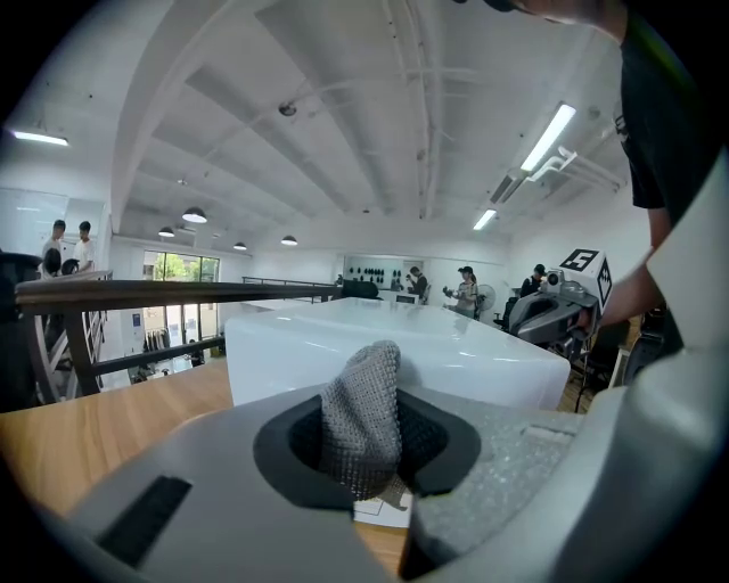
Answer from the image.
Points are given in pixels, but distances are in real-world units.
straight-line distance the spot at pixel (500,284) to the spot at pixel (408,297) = 179 in
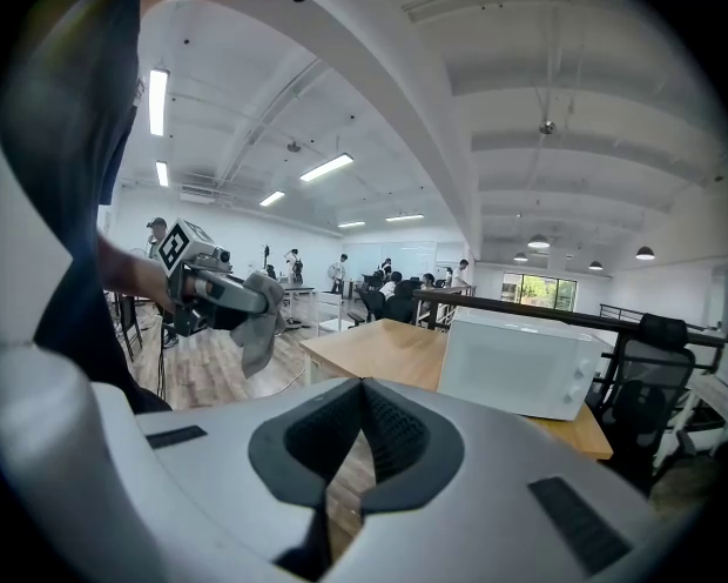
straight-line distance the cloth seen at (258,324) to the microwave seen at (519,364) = 23 in
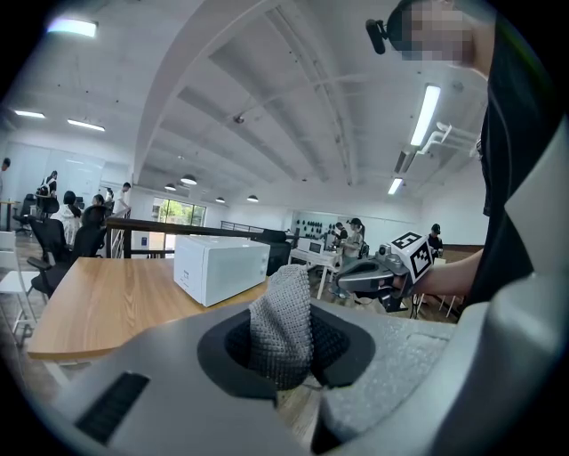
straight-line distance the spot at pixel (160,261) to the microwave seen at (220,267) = 28 in
